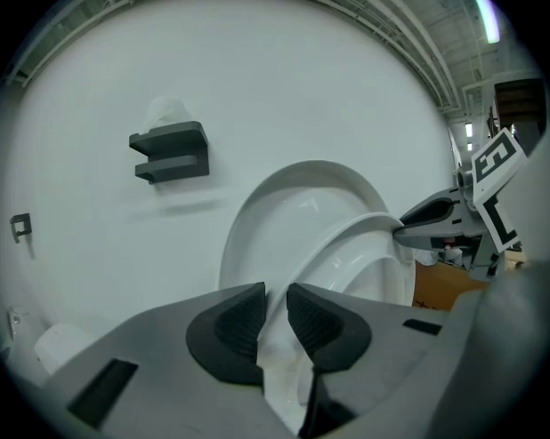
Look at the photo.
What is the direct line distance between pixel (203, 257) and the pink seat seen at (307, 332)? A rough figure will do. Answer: Not in view
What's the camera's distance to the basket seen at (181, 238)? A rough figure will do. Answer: Not found
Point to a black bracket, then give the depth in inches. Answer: (170, 152), 10 inches
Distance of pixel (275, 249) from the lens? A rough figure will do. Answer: 7 inches
